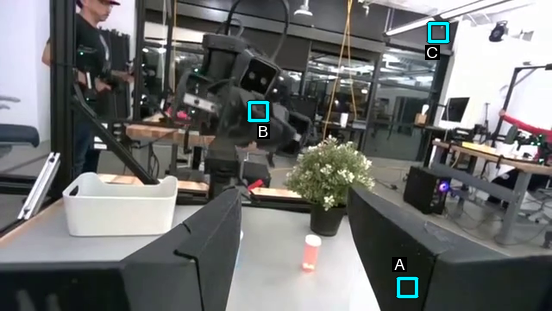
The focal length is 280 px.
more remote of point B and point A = Point B
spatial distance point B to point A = 0.25 meters
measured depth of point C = 4.63 meters
